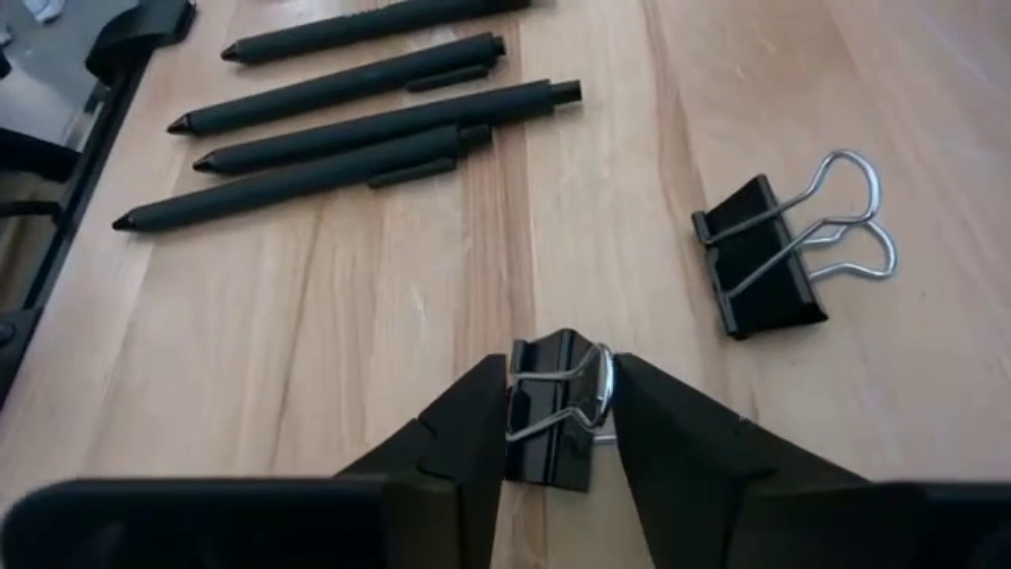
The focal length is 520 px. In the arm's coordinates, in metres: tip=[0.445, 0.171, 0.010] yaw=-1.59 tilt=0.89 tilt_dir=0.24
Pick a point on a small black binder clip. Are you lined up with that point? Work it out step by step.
Small black binder clip: pixel (553, 425)
Where the gripper would land if lowered straight down: (558, 374)
Error right in the picture ~ -0.002 m
Error up in the picture ~ -0.011 m
Picture right, in the arm's axes = (cos(yaw), sin(yaw)) = (cos(-1.59), sin(-1.59)) = (-0.019, -1.000)
Picture up, in the arm's axes = (-sin(yaw), cos(yaw)) = (1.000, -0.019)
Move = error right * picture right + error up * picture up = -0.002 * (-0.019, -1.000) + (-0.011) * (1.000, -0.019) = (-0.011, 0.002) m
Target = tip + move = (0.445, 0.171) + (-0.011, 0.002) = (0.434, 0.173) m
Length of the move = sqrt((-0.011)**2 + 0.002**2) = 0.011 m
Lined up (within 0.02 m)? 0.011 < 0.02, so yes
